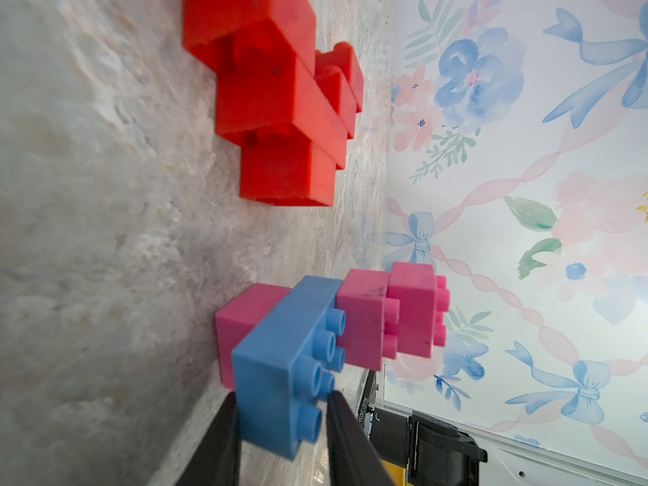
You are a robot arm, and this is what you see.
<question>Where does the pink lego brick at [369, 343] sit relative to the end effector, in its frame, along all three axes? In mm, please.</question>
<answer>Right 34 millimeters; up 6 millimeters; forward 20 millimeters</answer>
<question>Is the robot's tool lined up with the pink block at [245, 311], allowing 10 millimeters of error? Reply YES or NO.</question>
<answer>NO</answer>
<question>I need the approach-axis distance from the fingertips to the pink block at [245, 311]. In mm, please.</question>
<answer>18 millimeters</answer>
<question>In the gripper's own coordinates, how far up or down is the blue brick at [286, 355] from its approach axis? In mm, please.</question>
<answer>Up 29 millimeters</answer>
